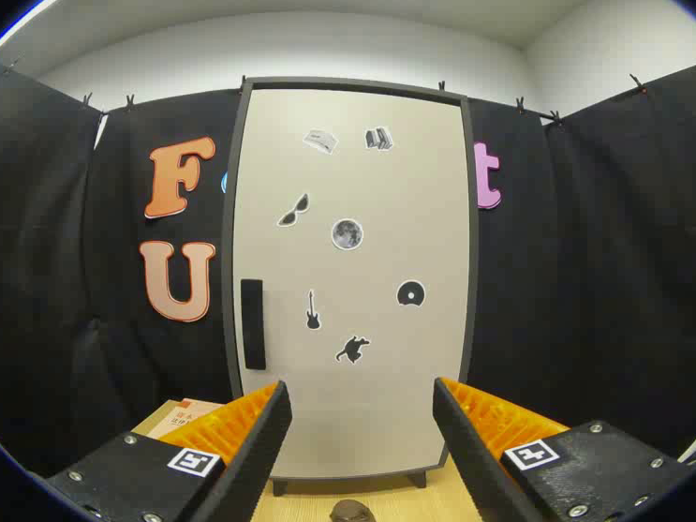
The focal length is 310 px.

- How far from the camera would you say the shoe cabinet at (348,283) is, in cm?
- Approx. 41.7 centimeters.
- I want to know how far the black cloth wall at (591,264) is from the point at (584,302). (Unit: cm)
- Approx. 14.5 centimeters.
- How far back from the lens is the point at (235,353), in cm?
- Approx. 39.6 centimeters.
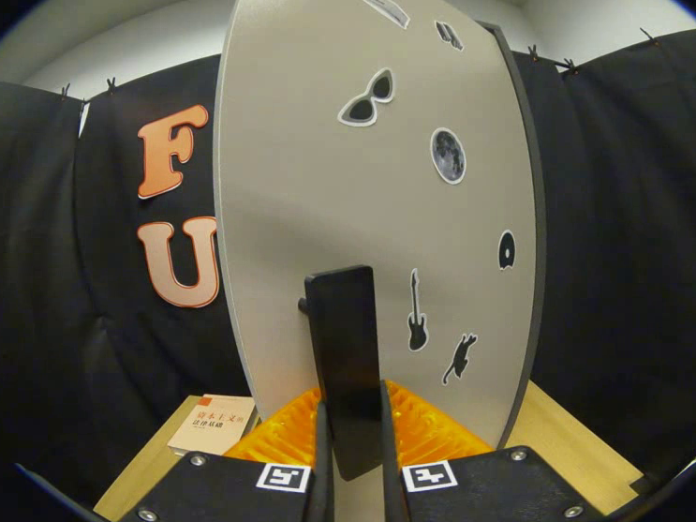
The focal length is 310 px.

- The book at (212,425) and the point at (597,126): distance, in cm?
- Approx. 144.5 centimeters.
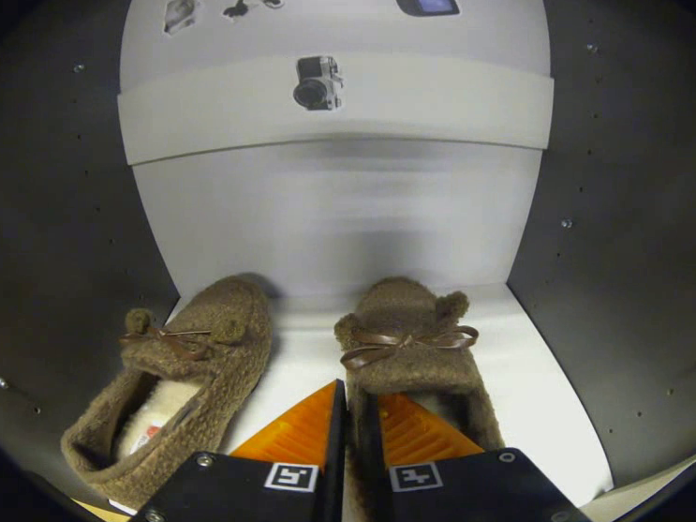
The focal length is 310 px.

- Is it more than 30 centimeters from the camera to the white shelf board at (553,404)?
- No.
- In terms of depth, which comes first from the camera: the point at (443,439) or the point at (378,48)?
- The point at (443,439).
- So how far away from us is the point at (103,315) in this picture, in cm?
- Approx. 16.6 centimeters.
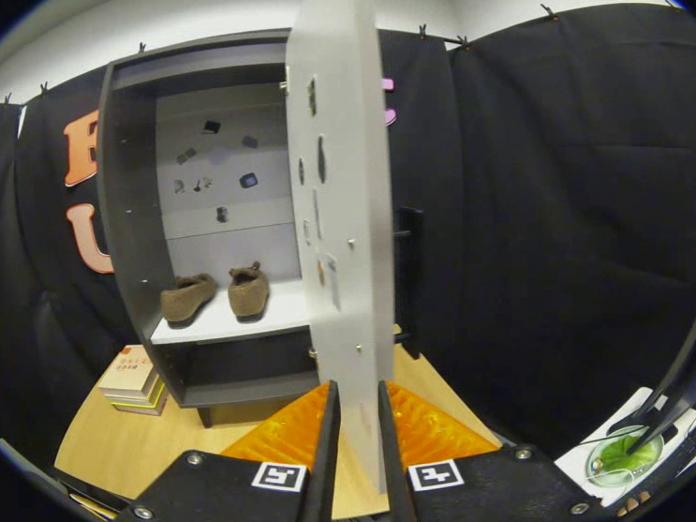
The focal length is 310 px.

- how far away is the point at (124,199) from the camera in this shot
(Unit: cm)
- Approx. 45.4 centimeters.
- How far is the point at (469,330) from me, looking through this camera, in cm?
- Approx. 112.0 centimeters.
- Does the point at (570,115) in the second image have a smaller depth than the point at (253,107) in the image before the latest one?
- No.
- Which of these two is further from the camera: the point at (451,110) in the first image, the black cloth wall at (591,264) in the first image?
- The black cloth wall at (591,264) in the first image.
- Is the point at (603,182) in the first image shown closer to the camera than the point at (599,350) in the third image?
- No.
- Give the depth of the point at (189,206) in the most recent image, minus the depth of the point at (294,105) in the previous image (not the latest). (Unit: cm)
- 50.6 centimeters.
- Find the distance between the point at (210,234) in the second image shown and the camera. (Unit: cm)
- Approx. 73.1 centimeters.
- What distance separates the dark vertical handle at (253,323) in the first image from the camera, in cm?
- Approx. 39.2 centimeters.
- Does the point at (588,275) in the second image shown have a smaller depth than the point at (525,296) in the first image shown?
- Yes.
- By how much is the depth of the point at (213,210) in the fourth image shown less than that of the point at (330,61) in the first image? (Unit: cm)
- 34.9 centimeters.
